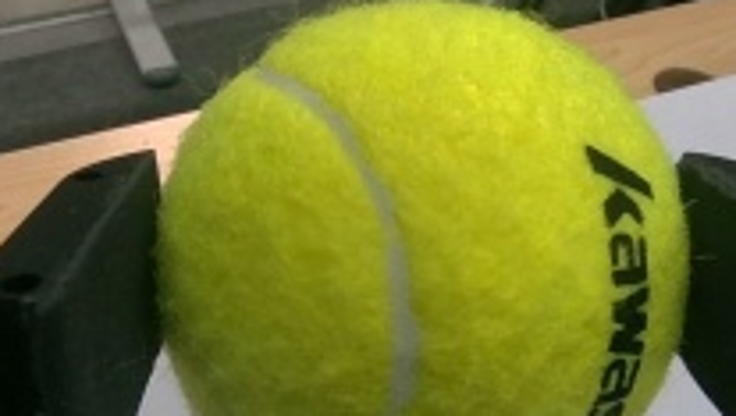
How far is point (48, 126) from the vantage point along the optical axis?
4.699 ft

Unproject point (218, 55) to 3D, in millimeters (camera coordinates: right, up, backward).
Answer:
(-312, 316, -1643)

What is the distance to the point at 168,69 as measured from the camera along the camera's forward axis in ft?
5.003

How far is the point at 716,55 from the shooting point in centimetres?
52.4

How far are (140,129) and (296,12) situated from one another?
1438 millimetres

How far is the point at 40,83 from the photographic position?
152.3 centimetres

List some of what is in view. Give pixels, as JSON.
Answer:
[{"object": "yellow tennis ball", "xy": [421, 264]}]

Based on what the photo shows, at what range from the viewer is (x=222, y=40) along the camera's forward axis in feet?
5.534

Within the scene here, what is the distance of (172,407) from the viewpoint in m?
0.273

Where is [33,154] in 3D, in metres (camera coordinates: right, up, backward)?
(-0.172, 0.027, -0.400)

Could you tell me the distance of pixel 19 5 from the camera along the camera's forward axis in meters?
1.713

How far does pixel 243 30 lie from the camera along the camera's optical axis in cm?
172.9
